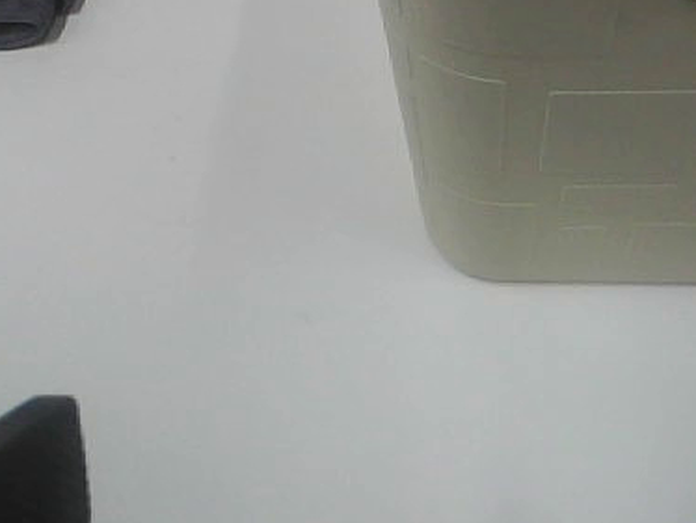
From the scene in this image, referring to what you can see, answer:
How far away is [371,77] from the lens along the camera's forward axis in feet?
1.47

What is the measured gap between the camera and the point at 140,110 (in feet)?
1.48

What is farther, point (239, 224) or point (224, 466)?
point (239, 224)

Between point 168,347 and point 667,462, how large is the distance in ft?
0.66

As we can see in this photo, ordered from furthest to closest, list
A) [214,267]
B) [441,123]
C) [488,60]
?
[214,267]
[441,123]
[488,60]

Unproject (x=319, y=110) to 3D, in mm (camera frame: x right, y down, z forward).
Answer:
(-14, -72, 442)

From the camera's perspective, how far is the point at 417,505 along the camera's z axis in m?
0.35

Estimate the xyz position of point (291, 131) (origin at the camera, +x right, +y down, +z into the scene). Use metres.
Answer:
(-0.027, -0.061, 0.437)

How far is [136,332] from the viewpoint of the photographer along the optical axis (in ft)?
1.29

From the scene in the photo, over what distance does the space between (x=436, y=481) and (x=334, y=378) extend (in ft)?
0.19

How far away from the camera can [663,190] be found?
0.31 metres

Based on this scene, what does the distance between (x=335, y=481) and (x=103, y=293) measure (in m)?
0.13

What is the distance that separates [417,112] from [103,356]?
173 millimetres

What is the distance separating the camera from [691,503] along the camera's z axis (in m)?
0.34

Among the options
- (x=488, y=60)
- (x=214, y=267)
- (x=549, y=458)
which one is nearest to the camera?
(x=488, y=60)

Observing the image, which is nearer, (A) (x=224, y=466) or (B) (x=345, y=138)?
(A) (x=224, y=466)

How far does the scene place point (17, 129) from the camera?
45.1 centimetres

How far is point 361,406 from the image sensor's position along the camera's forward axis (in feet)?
1.21

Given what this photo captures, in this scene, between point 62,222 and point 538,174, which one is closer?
point 538,174

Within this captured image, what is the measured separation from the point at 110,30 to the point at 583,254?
26.8cm

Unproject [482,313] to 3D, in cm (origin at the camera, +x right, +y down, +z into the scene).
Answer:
(5.6, 2.2, 38.2)

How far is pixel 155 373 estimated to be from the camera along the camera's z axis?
38.4 cm

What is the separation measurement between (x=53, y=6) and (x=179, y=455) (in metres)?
0.24
